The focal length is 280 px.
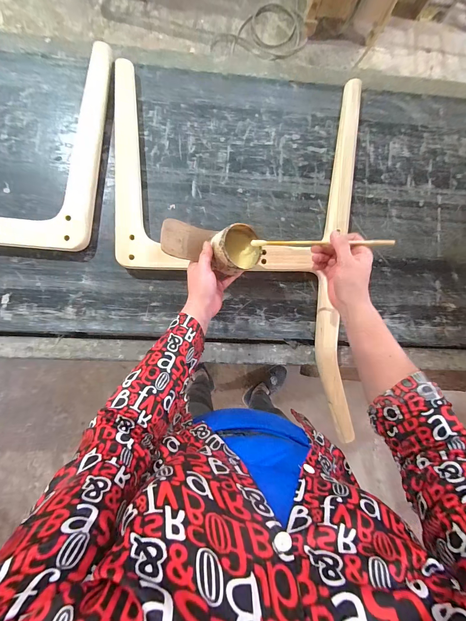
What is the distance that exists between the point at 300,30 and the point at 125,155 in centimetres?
137.2

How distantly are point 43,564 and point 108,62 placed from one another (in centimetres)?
79.1

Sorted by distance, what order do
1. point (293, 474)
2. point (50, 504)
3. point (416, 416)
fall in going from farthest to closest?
point (416, 416)
point (293, 474)
point (50, 504)

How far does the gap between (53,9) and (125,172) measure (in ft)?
4.819

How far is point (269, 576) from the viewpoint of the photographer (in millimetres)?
167

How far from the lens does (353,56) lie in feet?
4.267

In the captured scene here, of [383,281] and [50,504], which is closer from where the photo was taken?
[50,504]

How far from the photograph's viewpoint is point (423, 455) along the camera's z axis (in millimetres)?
309

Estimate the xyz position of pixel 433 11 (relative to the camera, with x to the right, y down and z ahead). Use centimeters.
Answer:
(97.5, -145.7, 133.9)

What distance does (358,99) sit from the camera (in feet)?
1.932

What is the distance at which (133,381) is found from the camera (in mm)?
355

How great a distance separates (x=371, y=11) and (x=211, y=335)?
1.638 meters

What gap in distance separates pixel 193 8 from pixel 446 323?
5.710 feet

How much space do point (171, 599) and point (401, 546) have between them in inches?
6.67

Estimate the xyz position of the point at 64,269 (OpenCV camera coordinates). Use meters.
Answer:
(-0.350, -0.085, 0.570)

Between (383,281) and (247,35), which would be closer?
(383,281)

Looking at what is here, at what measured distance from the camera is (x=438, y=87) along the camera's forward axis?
641 mm

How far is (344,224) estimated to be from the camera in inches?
22.77

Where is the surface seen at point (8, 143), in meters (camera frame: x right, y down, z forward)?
(-0.463, -0.344, 0.568)

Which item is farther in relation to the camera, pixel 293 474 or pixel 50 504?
pixel 293 474

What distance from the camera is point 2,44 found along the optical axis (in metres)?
0.578

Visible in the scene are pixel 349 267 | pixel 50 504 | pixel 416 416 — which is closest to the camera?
pixel 50 504

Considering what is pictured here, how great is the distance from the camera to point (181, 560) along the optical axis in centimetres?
16.8
